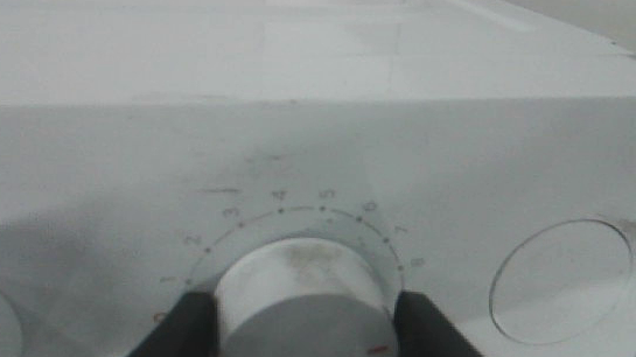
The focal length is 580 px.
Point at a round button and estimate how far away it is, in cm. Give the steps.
Position in the image: (563, 280)
Endpoints: (496, 325), (624, 239)
Apparent span = √((624 − 496)² + (325 − 239)²) = 154 px
Actual span ≈ 3.4 cm
Distance from the camera = focal length × actual span / apparent span = 580 × 3.4 / 154 = 12.8 cm
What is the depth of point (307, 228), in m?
0.112
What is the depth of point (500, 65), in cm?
12.6
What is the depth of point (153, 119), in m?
0.098
